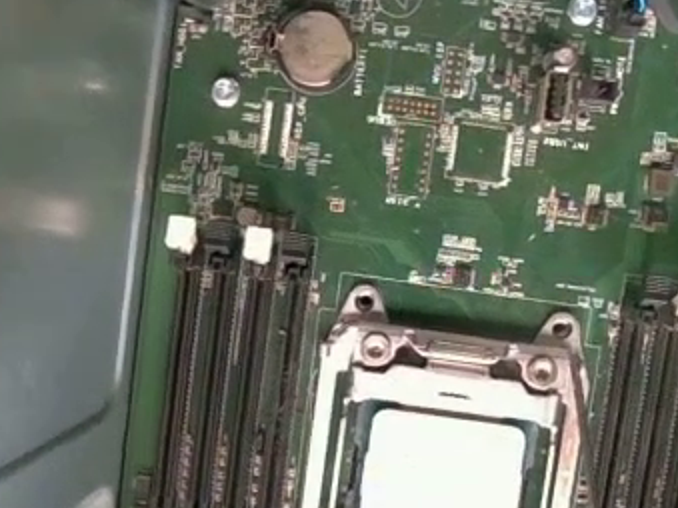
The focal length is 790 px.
Prompt: the depth at point (377, 279) (m)? Answer in a sentence.
Response: The estimated depth of point (377, 279) from the camera is 0.226 m.

Prompt: In this image, which is closer: point (59, 75) or the coin battery near (315, 47)? Answer in a sentence.
Response: Of the two, point (59, 75) and the coin battery near (315, 47), the one nearest the camera is point (59, 75).

Prompt: What distance separates the cpu near (441, 483) from the camera (m)? Answer in a sentence.
Response: Seen from the camera, the cpu near (441, 483) lies at a depth of 0.217 m.

Prompt: Depth reading at point (193, 129) (m)? Answer in a sentence.
Response: Looking through the camera, point (193, 129) is about 0.229 m away.

Prompt: Estimate how far from the lens point (607, 461) is. Answer in m. Answer in a sentence.
Response: The distance from the camera to point (607, 461) is 0.218 m.

Prompt: For this image, determine the depth of point (547, 197). Answer in m. Answer in a sentence.
Response: Judging by eye, point (547, 197) is 0.222 m from the camera.

Prompt: Give the depth of point (447, 355) relative to the camera. Answer in m. Answer in a sentence.
Response: From where the picture was taken, point (447, 355) is about 0.219 m away.

